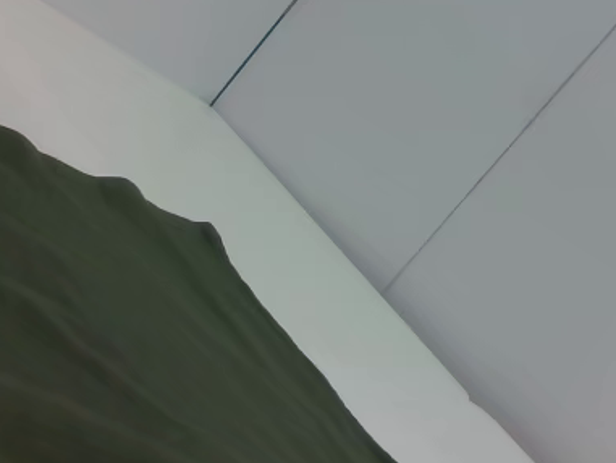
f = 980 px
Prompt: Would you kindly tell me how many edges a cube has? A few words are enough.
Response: Twelve edges

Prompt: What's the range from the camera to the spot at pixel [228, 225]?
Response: 863 mm

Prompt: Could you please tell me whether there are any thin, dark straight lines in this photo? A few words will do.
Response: Yes, there are.

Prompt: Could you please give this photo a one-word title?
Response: Fabric

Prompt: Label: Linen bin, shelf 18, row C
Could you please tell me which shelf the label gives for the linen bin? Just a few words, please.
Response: Shelf 18

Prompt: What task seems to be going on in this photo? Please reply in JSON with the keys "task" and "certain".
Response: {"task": "possibly handling or folding a dark green cloth", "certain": false}

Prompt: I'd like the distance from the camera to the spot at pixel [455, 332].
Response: 1061 mm

